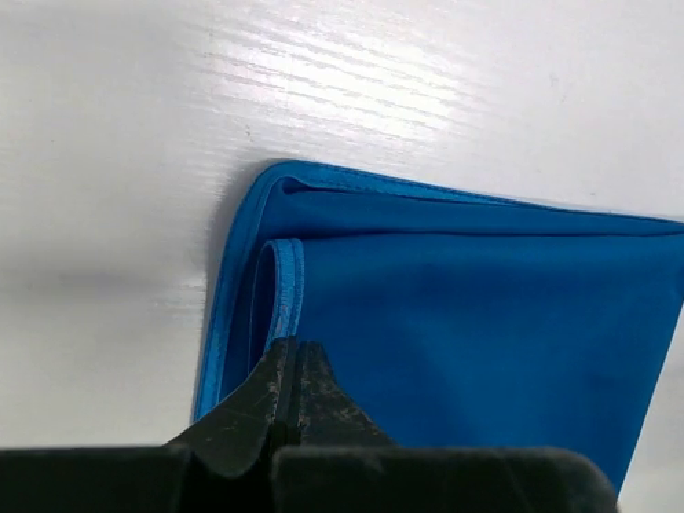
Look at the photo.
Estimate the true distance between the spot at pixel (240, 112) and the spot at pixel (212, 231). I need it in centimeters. 3.7 cm
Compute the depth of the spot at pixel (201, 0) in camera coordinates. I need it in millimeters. 145 mm
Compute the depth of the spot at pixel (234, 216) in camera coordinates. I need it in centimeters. 16.7 cm
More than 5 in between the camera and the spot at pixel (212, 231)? yes
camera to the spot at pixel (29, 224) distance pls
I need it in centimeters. 14.3 cm
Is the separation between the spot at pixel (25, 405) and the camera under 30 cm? yes
